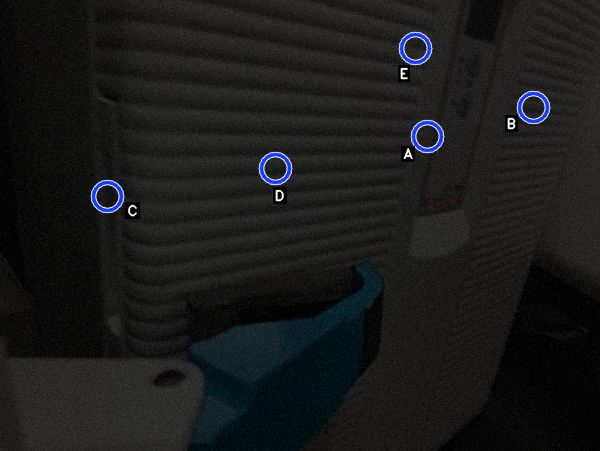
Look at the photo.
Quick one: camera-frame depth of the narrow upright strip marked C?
155 mm
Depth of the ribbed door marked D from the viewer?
163 mm
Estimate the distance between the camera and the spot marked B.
275 mm
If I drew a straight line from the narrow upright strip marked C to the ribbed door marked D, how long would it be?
61 mm
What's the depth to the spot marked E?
187 mm
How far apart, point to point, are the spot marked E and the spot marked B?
131 mm
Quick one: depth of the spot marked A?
215 mm
